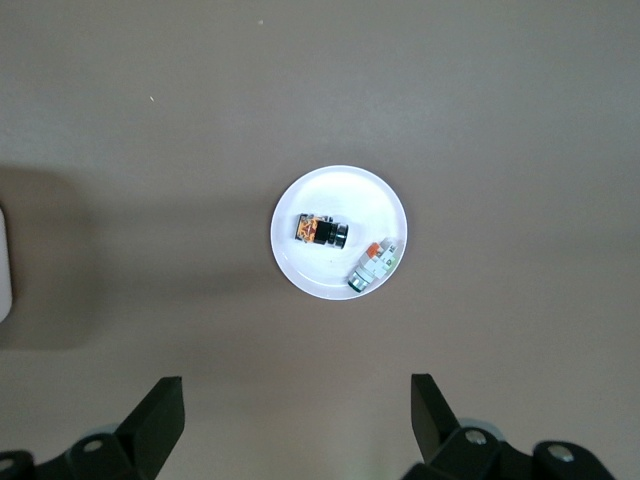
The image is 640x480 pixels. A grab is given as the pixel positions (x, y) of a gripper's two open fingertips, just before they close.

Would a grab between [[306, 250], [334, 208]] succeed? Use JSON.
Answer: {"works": true}

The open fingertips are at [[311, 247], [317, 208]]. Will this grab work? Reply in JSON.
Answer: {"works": true}

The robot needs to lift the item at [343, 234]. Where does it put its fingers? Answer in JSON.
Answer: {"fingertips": [[318, 248], [325, 208]]}

